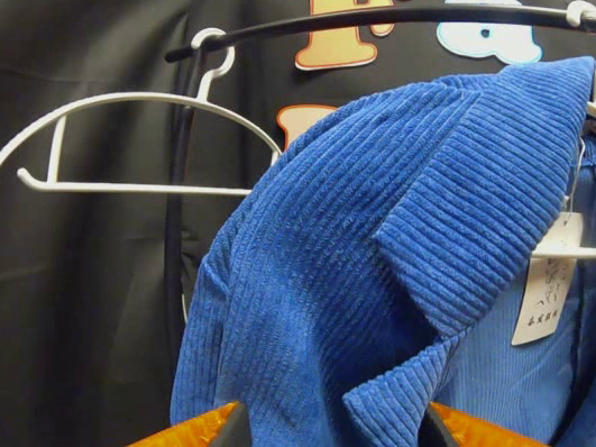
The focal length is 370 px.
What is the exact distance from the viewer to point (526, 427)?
174 mm

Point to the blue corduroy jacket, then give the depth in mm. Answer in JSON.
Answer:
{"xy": [409, 273], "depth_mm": 106}

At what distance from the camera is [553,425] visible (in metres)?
0.176

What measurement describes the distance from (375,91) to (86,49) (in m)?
0.601

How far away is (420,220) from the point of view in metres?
0.107

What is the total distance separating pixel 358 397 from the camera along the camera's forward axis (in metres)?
0.108

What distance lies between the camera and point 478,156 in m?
0.106

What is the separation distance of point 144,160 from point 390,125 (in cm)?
72.5

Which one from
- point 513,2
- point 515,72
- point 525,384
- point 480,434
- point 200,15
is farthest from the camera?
point 200,15

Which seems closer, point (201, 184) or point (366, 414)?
point (366, 414)

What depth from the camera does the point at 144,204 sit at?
2.477 feet

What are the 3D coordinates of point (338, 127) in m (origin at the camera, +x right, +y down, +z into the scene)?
(0.014, -0.041, 0.130)

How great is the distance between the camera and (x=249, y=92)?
2.437ft

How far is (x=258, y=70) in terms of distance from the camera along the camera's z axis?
0.730m

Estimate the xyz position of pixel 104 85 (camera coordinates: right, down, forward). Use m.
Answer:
(-0.406, -0.319, 0.612)

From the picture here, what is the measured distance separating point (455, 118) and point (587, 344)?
210 mm

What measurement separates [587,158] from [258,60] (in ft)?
2.409

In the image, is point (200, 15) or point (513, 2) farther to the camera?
point (200, 15)
